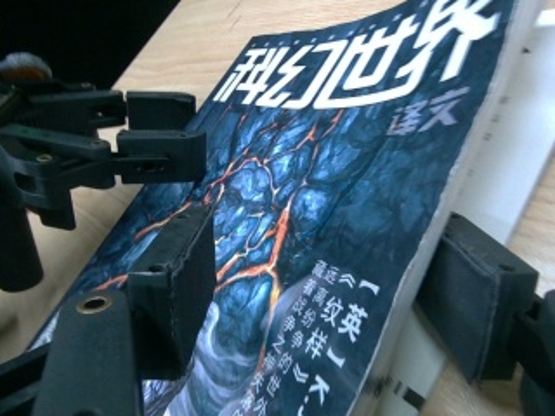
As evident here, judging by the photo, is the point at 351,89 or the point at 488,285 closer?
the point at 488,285

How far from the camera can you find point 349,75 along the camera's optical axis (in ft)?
0.516

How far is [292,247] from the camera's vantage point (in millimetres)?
128

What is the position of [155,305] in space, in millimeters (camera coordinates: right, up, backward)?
(-23, -19, -71)

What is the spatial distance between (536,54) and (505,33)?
0.94 inches

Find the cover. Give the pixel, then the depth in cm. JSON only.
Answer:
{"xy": [323, 174], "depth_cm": 13.7}

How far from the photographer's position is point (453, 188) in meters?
0.081

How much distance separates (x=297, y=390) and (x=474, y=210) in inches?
2.82

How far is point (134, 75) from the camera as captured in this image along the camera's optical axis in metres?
0.384

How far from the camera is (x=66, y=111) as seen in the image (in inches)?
8.00

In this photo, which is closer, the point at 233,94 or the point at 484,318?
the point at 484,318

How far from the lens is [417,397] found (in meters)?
0.097

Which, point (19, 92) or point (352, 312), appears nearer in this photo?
point (352, 312)

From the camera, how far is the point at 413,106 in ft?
0.399

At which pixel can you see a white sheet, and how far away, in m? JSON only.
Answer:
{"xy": [522, 130], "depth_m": 0.111}

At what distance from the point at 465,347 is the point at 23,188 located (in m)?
0.162

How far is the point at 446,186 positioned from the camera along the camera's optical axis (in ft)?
0.272

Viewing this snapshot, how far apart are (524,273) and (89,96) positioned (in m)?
0.219

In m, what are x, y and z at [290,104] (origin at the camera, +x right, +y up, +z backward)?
(0.006, 0.047, -0.173)
